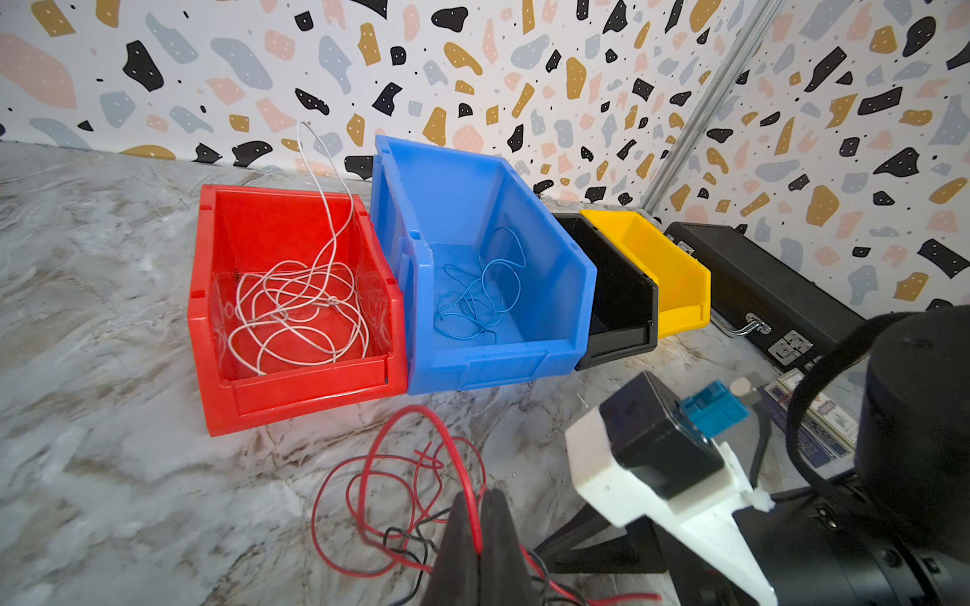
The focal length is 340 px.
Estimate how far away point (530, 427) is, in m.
0.289
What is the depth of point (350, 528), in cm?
20.4
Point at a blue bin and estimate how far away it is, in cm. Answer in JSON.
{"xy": [446, 196], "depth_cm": 39.3}
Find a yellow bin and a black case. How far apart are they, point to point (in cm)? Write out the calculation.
Yellow bin: pixel (682, 279), depth ≈ 44.9 cm
Black case: pixel (756, 285), depth ≈ 48.9 cm
Gap in the image plane ≈ 13.1 cm
Depth gap = 48.9 - 44.9 = 4.0 cm
Straight-line distance = √(gap in the image plane² + depth gap²) = √(13.1² + 4.0²) = 13.7 cm
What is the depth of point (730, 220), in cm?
69.2
